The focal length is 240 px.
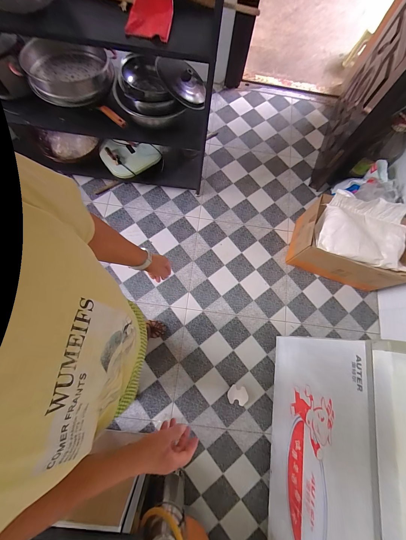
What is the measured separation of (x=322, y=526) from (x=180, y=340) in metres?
0.90

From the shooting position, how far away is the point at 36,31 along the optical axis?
0.76m

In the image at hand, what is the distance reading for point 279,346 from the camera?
1238mm

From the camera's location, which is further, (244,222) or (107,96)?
(244,222)

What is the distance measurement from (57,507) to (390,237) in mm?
1563

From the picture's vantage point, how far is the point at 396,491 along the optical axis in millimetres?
538

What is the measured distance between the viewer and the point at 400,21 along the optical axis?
3.712 feet

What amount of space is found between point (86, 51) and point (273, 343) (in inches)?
69.33

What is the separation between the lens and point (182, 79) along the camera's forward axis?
3.683 feet

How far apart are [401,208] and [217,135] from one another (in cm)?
124.8

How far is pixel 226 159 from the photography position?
1669mm

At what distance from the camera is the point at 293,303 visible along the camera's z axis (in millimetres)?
1458

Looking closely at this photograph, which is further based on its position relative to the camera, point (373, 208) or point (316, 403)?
point (373, 208)

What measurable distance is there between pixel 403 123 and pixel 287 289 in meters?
1.08

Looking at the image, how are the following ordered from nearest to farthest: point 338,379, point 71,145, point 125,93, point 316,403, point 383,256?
point 338,379 < point 316,403 < point 125,93 < point 383,256 < point 71,145

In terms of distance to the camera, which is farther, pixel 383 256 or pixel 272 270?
pixel 272 270

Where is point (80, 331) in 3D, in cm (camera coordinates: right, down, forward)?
(-13.7, 6.9, 26.6)

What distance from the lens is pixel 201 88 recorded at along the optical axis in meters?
1.16

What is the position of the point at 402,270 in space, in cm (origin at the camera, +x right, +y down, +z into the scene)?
(100.5, 0.3, 119.7)

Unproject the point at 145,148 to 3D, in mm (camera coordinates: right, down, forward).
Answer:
(-346, -729, 1428)

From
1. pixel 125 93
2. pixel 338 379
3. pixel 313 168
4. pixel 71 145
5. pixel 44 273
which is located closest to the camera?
pixel 44 273

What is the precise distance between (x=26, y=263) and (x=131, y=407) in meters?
1.28

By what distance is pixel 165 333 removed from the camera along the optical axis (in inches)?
52.97
